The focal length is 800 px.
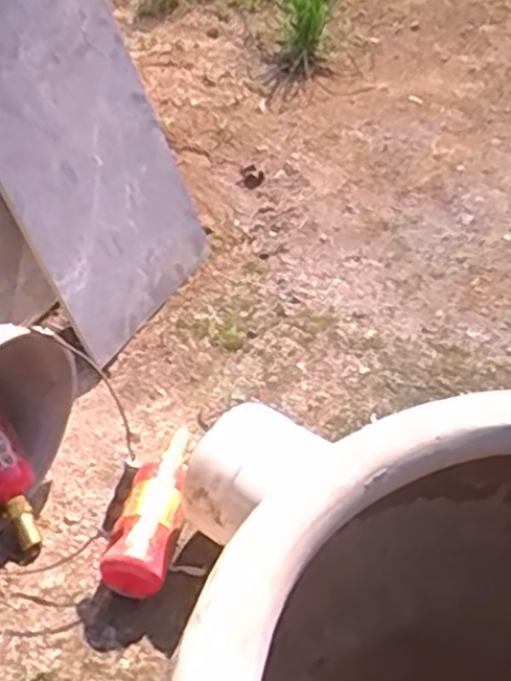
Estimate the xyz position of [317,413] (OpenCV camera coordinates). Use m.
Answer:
(0.090, 0.107, 1.178)

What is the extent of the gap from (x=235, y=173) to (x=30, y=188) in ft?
1.914

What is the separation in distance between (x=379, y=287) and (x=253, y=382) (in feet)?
0.997

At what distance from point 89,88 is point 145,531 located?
2.185ft

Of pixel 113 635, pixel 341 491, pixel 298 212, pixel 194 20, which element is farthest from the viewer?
pixel 194 20

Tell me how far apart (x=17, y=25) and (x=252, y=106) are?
2.502 feet

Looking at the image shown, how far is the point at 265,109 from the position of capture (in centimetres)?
180.8

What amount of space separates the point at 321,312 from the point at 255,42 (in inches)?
38.09

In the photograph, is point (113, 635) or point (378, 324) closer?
point (113, 635)

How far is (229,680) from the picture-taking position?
44.4 cm

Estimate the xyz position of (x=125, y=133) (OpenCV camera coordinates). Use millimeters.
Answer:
(-207, -331, 1261)

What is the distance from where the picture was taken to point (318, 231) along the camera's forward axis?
1.474 metres

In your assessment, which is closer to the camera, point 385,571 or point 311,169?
point 385,571

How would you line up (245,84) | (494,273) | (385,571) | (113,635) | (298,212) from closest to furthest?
(385,571) < (113,635) < (494,273) < (298,212) < (245,84)

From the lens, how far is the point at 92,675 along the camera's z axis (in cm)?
89.3

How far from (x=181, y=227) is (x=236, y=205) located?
19.8 centimetres

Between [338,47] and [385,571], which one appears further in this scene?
[338,47]

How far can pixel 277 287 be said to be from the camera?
135.6 cm

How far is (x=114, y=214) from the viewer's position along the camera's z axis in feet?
4.071

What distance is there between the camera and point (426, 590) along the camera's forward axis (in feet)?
2.501

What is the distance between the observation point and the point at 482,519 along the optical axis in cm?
73.1

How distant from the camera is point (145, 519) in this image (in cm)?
97.9

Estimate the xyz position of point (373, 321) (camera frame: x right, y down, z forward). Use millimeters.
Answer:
(190, -31, 1301)
